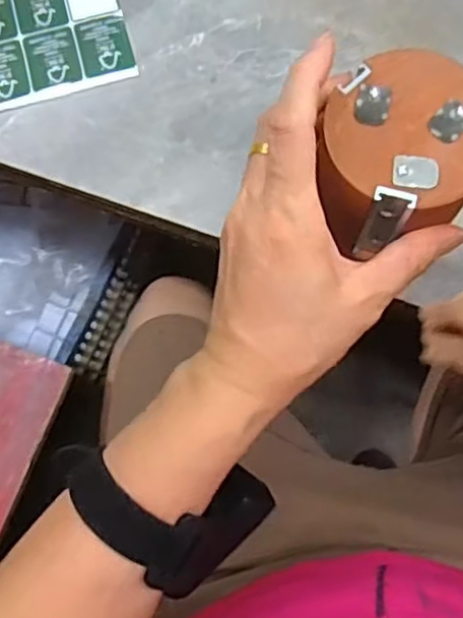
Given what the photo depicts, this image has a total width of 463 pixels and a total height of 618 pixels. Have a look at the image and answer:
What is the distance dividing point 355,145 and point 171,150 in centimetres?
14.8

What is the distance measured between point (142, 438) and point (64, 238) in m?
0.753

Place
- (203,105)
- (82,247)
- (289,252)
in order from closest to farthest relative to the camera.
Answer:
(289,252) → (203,105) → (82,247)

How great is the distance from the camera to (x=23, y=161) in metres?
0.411

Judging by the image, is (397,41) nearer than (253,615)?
No

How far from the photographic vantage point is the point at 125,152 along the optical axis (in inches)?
16.06

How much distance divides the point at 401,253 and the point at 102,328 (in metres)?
0.683

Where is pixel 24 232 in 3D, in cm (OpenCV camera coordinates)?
(-30.9, -11.7, 100.7)

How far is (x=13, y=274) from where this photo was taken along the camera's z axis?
982mm

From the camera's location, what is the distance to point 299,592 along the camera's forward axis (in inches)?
14.71

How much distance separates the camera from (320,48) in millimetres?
278

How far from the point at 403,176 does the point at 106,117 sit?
0.207 m

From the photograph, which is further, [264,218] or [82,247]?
[82,247]

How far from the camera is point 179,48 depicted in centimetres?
42.2

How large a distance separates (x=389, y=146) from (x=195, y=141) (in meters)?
0.150

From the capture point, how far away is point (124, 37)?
16.73 inches

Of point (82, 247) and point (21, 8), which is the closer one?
point (21, 8)

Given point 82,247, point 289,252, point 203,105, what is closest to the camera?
point 289,252

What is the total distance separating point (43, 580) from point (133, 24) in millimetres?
328

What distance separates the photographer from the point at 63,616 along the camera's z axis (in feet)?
0.928

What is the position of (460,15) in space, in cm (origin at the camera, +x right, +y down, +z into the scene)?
(14.9, -19.1, 42.0)

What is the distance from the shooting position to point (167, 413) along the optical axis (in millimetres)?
311

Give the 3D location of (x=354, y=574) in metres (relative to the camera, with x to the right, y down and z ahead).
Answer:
(0.067, 0.144, 0.372)
